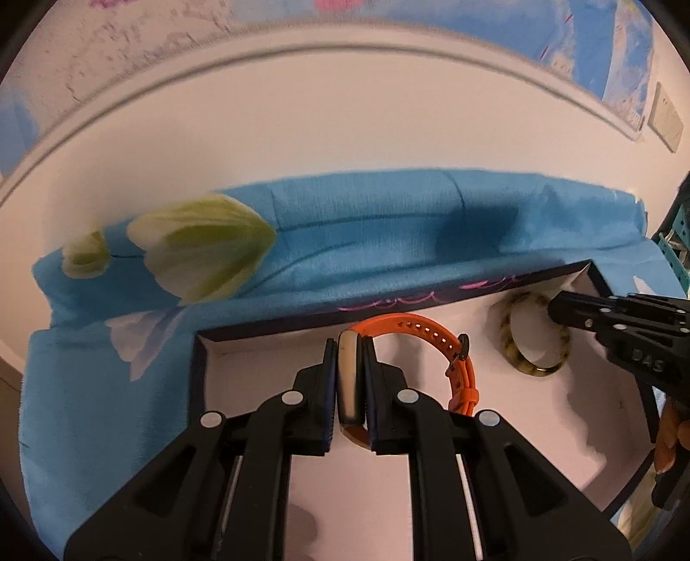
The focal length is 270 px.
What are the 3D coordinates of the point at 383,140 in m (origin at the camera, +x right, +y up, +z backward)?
(0.025, 0.097, -0.169)

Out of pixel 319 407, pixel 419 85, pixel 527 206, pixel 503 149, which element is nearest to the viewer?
pixel 319 407

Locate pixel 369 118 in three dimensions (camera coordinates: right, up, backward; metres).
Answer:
(0.015, 0.107, -0.155)

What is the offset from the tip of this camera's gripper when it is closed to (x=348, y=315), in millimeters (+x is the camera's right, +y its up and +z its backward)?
(1, 16, -4)

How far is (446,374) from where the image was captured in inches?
4.73

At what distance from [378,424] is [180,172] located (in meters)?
0.196

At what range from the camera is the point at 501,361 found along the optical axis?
0.140 meters

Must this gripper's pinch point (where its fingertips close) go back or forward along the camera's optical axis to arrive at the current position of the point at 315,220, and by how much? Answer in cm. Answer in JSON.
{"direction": "forward", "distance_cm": 5.5}

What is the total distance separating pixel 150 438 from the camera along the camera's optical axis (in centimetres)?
10.4

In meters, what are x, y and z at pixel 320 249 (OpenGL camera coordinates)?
(-0.020, 0.022, -0.203)

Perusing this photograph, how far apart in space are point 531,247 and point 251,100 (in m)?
0.291

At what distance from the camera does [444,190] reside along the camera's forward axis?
187 millimetres

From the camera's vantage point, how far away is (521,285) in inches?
5.99

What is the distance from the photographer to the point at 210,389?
0.119 metres

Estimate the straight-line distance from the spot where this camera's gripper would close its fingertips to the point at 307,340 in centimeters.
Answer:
2.5

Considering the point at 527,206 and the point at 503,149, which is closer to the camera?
the point at 503,149

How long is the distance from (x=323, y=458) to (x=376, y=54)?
0.229m

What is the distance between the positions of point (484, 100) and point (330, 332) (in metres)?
0.198

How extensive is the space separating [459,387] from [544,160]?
0.782 feet

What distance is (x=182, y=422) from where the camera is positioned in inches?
4.44

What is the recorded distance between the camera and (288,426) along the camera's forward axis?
2.69 inches

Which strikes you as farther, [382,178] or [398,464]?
[382,178]

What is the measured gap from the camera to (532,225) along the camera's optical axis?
8.62 inches

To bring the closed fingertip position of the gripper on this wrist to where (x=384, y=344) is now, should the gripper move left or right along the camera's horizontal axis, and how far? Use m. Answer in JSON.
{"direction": "right", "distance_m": 0.021}

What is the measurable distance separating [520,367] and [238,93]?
244 millimetres

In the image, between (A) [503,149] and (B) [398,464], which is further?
(A) [503,149]

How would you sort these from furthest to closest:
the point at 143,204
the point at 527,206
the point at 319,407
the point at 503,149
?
1. the point at 527,206
2. the point at 503,149
3. the point at 143,204
4. the point at 319,407
